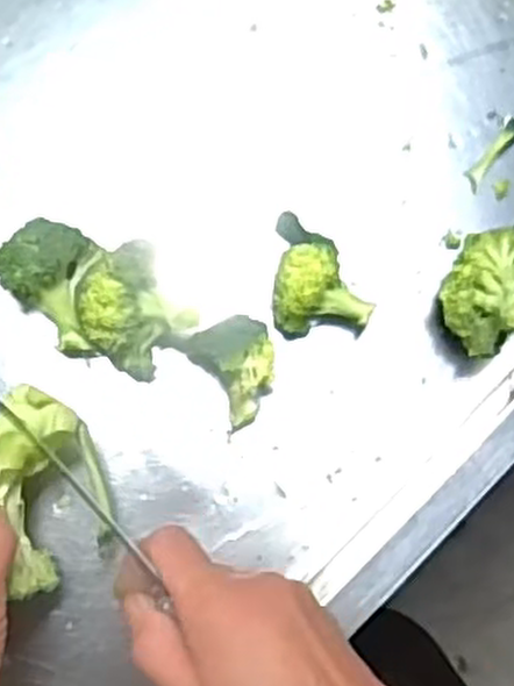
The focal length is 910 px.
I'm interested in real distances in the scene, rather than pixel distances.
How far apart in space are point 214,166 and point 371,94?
0.10 m

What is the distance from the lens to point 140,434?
0.47 metres

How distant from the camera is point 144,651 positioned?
35.1cm

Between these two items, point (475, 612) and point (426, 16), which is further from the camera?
point (475, 612)

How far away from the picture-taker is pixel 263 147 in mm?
495

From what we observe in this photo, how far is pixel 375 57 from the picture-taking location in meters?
0.51

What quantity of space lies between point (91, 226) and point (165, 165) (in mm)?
51

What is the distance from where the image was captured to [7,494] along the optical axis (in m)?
0.40

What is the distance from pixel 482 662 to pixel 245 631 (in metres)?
1.02

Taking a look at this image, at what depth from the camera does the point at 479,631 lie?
123.7cm

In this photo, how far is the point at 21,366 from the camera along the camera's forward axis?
0.47 m

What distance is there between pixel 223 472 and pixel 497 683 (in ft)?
3.01

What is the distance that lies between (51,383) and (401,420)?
0.19 m

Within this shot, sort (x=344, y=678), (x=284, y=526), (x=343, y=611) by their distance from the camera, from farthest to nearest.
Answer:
(x=284, y=526) → (x=343, y=611) → (x=344, y=678)

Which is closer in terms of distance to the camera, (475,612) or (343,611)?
(343,611)

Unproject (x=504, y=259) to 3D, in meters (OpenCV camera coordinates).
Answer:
(0.125, -0.042, 0.462)

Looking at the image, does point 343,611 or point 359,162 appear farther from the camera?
point 359,162

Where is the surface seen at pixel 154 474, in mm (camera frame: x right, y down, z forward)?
(-53, 68, 467)

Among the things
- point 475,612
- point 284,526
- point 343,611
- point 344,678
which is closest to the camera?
point 344,678

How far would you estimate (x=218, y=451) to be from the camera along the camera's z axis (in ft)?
1.55

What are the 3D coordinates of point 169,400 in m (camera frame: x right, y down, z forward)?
(-0.046, 0.030, 0.475)

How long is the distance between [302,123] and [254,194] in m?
0.05

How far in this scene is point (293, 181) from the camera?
0.50 meters
